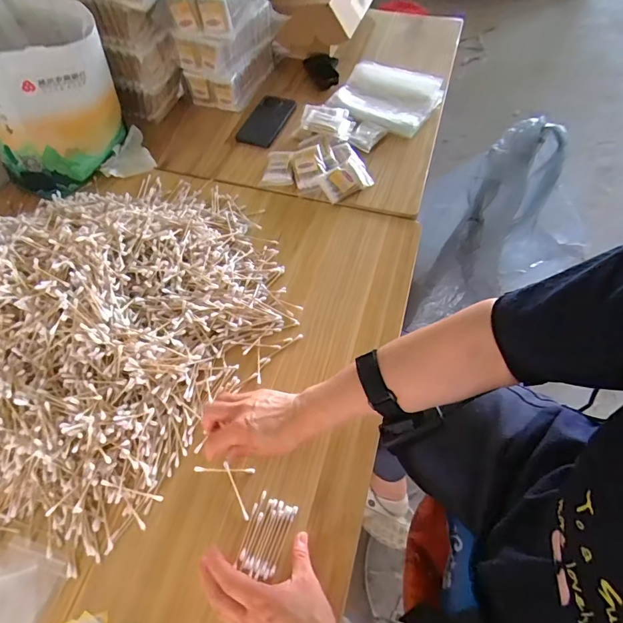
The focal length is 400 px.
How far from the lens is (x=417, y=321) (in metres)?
1.060

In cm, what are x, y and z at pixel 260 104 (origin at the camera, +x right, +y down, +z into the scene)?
(-11.0, -44.5, 86.8)

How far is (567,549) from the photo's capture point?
258 mm

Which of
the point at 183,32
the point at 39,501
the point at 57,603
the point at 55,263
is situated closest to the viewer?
the point at 57,603

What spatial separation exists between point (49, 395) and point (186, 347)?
0.565 ft

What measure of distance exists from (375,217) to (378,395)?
42.0cm

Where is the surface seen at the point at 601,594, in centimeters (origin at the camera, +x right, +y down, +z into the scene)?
(16.4, 16.0, 22.9)

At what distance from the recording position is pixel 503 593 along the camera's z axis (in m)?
0.376

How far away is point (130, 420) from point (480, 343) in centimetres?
41.7

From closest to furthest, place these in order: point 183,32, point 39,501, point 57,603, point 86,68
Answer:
point 57,603
point 39,501
point 86,68
point 183,32

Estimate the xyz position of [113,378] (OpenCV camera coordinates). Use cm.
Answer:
(-25.6, 8.7, 52.2)

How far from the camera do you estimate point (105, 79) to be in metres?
0.703

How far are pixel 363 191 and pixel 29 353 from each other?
1.936 ft

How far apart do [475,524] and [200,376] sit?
39.2 cm

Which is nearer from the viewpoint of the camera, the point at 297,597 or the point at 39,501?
the point at 297,597

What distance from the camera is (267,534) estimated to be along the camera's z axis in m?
0.468

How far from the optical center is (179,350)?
0.552 metres

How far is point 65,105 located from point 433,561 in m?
0.877

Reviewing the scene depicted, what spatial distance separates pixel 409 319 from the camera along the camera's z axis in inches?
42.11

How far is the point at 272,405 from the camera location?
47.0 cm

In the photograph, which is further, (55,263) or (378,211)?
(378,211)

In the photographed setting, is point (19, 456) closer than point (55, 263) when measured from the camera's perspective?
Yes

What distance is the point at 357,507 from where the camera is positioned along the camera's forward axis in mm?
494
